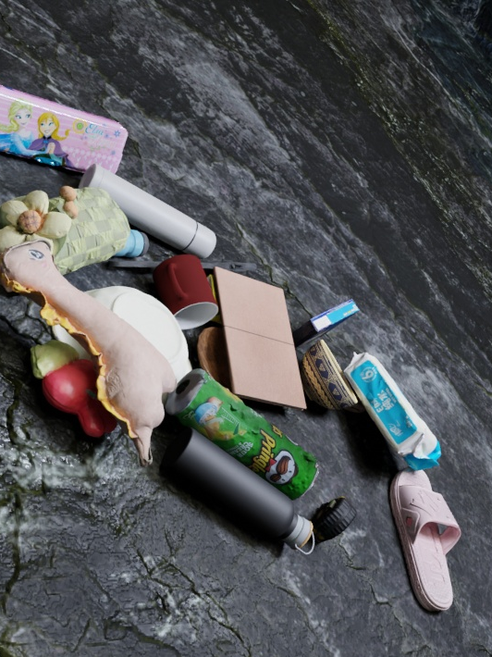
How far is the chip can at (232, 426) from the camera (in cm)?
111.0
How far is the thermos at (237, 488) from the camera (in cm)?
107.9
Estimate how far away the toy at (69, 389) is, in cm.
99.8
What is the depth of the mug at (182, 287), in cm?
119.8
